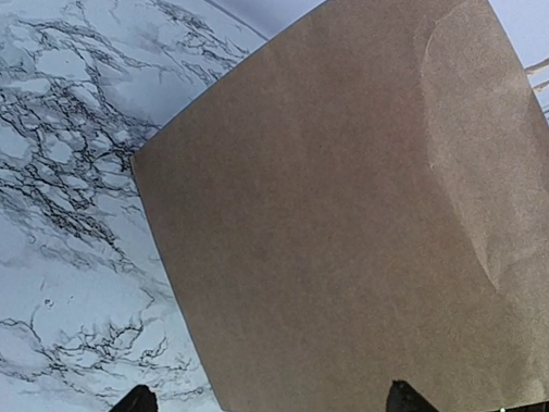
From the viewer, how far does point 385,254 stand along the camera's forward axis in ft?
0.628

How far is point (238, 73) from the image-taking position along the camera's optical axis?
242mm

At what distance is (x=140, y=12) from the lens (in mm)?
400

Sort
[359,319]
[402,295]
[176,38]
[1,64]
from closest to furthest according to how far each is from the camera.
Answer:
[402,295] → [359,319] → [1,64] → [176,38]

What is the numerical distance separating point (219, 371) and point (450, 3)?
1.044 ft

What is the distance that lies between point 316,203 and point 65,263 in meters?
0.200

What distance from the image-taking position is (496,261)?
15.2cm

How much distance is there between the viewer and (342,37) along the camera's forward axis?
190 millimetres

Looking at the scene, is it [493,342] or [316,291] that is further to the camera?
[316,291]

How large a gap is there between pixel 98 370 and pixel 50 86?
0.838 feet

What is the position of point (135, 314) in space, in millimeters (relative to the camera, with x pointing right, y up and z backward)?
(-117, -91, -284)

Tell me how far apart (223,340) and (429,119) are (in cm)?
23.0

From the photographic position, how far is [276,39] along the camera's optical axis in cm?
22.0

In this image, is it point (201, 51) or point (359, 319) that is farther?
point (201, 51)

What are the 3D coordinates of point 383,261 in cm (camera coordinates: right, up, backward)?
(5.9, -3.0, -19.3)

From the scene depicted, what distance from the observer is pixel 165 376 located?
283 mm

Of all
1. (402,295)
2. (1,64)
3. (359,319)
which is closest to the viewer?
(402,295)

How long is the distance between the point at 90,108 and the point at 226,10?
0.351 metres

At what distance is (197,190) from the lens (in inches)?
11.00

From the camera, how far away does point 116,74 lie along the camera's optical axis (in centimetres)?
34.8

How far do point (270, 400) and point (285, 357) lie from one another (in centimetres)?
5.1

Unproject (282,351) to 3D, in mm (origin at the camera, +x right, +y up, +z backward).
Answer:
(6, -105, -251)

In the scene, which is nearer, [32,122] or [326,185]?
[326,185]
